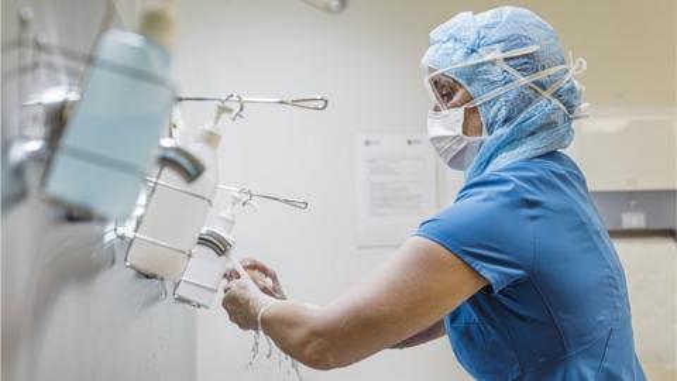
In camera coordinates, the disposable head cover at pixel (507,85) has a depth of 162.4 centimeters.
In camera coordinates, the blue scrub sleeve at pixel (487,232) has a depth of 146.9 centimeters.
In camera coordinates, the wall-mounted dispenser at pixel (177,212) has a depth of 127.3 centimeters.
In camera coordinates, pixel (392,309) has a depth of 144.2 centimeters.
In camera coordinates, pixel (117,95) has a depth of 92.9 centimeters.
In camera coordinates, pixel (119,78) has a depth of 93.2 centimeters.
